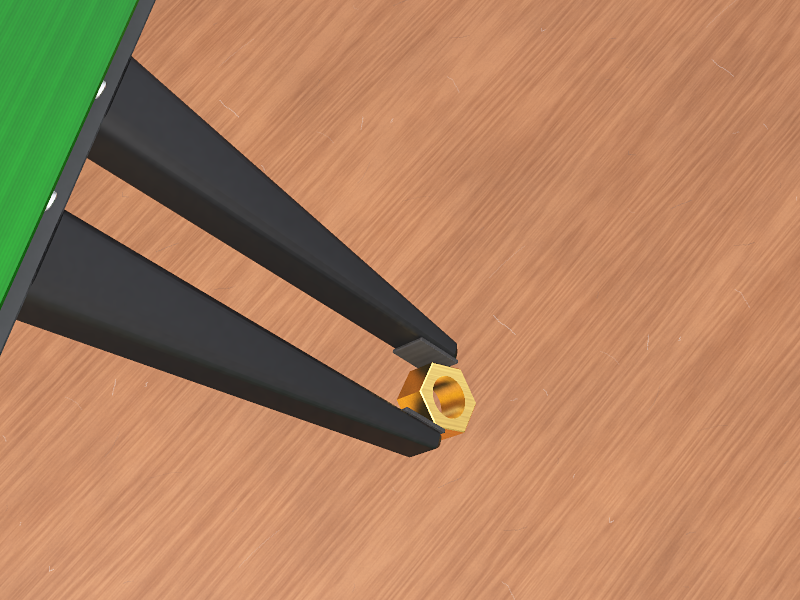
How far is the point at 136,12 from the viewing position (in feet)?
0.971

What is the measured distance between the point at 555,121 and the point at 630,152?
0.039 meters

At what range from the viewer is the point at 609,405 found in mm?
517

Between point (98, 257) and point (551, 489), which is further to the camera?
point (551, 489)

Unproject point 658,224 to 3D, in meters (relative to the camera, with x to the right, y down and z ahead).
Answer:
(0.121, -0.035, 0.543)

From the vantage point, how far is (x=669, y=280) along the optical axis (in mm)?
534

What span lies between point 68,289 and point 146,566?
26.9 cm

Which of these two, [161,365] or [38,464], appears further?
[38,464]

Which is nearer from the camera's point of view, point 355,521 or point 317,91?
point 355,521

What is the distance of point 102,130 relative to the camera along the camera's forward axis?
0.281 metres

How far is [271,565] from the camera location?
0.498 metres

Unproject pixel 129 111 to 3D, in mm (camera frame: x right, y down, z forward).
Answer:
(-66, -46, 284)

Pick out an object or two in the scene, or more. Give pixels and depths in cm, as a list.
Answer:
- nut [448, 395]: 34.2 cm

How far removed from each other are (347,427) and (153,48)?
1.072ft

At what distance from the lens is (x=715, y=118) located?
1.835ft

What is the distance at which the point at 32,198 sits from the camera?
0.249m

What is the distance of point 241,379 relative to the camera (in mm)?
287

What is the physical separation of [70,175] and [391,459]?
272 mm
